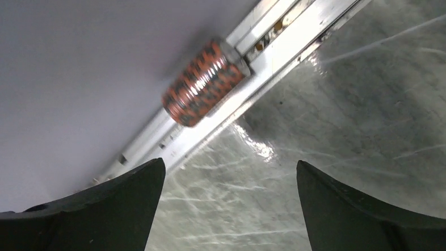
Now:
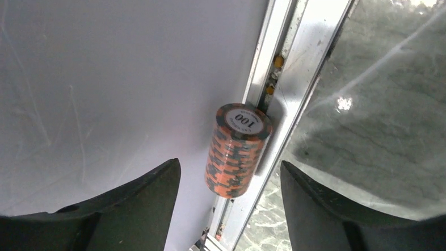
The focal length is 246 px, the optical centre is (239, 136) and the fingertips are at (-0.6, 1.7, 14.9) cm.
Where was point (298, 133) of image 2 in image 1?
[282, 84]
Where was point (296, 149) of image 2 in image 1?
[273, 97]
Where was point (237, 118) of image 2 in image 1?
[228, 51]
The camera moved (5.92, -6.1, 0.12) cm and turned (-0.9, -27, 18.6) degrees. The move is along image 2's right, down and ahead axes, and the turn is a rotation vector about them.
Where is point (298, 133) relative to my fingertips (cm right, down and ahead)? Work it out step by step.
Same point in image 1: (282, 84)
Lens distortion: small
Corrected for the turn = (282, 84) rotated by (0.9, 27, -18.6) degrees = (395, 34)
Parallax in y = 34 - 133 = -99 px
Pixels from centre = 34 - 136 = -102 px
Depth = (focal length * move down - pixels from centre * move ahead) / parallax = (246 * (-6.1) - (-102) * 0.12) / (-99) = (-1500.6 - (-12.24)) / (-99) = -1488.36 / (-99) = 15.0 cm
Right of the camera = (x - centre x) * depth / focal length = (298 - 239) * 15.0 / 246 = 3.6 cm
Down from the camera = (y - centre y) * depth / focal length = (133 - 136) * 15.0 / 246 = -0.2 cm
Offset = (right, down, depth) - fingertips = (3.6, -0.2, 15.0) - (-0.6, 1.7, 14.9) = (4.2, -1.9, 0.1) cm
Would closing now pinch that exact spot? no
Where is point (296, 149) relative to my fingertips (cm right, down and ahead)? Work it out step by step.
Same point in image 1: (273, 97)
Lens distortion: small
Corrected for the turn = (273, 97) rotated by (0.9, 27, -18.6) degrees = (389, 53)
Parallax in y = 53 - 149 = -96 px
Pixels from centre = 53 - 136 = -83 px
Depth = (focal length * move down - pixels from centre * move ahead) / parallax = (246 * (-6.1) - (-83) * 0.12) / (-96) = (-1500.6 - (-9.96)) / (-96) = -1490.64 / (-96) = 15.5 cm
Right of the camera = (x - centre x) * depth / focal length = (296 - 239) * 15.5 / 246 = 3.6 cm
Down from the camera = (y - centre y) * depth / focal length = (149 - 136) * 15.5 / 246 = 0.8 cm
Offset = (right, down, depth) - fingertips = (3.6, 0.8, 15.5) - (-0.6, 1.7, 14.9) = (4.2, -0.9, 0.6) cm
Would closing now pinch that exact spot? maybe
